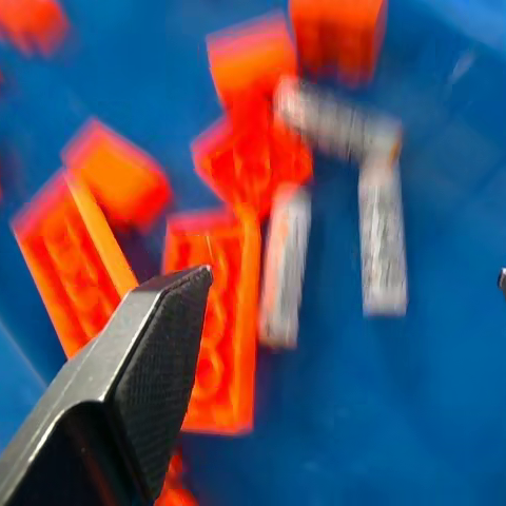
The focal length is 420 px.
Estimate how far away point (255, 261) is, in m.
0.142
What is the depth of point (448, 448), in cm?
12.8
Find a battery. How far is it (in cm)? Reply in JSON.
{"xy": [290, 216], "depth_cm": 14.7}
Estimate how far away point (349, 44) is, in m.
0.166
